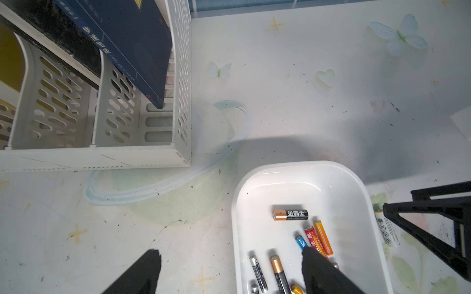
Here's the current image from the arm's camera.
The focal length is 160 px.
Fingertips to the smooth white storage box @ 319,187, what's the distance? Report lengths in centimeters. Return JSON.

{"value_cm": 21.0}

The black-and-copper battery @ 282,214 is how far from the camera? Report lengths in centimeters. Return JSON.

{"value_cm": 23.4}

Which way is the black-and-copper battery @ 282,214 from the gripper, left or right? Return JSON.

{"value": "right"}

